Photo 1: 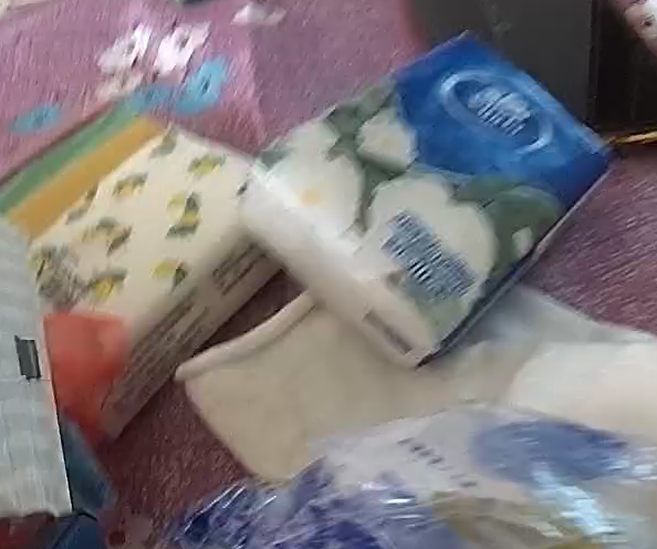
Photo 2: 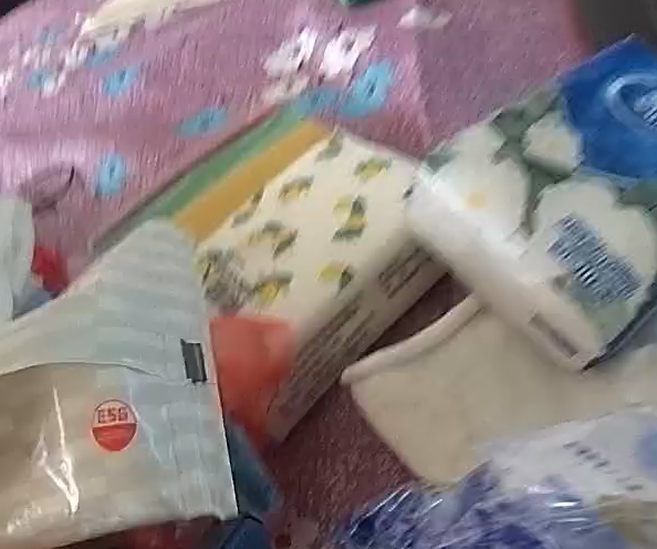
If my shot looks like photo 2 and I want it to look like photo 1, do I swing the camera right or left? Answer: right
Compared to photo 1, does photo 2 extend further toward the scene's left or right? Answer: left
